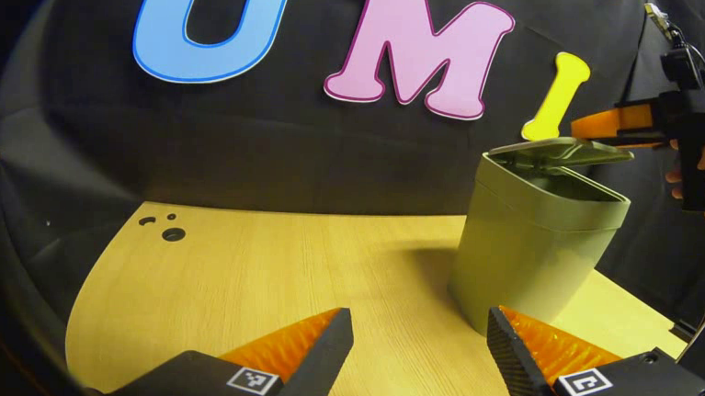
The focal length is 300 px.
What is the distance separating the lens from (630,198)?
2.185ft

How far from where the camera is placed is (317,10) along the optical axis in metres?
0.405

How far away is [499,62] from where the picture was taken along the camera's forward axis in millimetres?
515

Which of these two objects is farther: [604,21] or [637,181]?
[637,181]

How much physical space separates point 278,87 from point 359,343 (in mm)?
480

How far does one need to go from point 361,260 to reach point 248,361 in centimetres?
48.6

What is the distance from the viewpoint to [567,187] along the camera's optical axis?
0.424 meters

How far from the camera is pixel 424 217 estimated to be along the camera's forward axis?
77.8 cm

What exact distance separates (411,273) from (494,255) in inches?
7.94

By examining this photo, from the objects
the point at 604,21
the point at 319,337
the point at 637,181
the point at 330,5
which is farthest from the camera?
the point at 637,181

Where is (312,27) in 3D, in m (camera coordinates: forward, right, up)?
(0.422, -0.084, 0.323)

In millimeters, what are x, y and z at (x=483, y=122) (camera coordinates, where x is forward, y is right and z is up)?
(593, 288, 193)

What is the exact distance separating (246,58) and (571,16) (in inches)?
29.92

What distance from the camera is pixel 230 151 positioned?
54.8 centimetres

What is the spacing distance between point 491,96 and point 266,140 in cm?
48.6

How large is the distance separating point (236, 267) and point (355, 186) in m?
0.321

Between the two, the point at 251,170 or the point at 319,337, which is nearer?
the point at 319,337

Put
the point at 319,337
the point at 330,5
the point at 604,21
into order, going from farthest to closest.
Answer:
1. the point at 604,21
2. the point at 330,5
3. the point at 319,337

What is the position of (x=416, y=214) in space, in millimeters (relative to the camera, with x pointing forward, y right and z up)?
(768, 169, -51)

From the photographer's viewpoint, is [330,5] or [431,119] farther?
[431,119]

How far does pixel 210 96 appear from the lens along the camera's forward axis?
1.512ft

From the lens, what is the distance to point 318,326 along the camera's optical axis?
0.128m

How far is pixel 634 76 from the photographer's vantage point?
1.825 feet
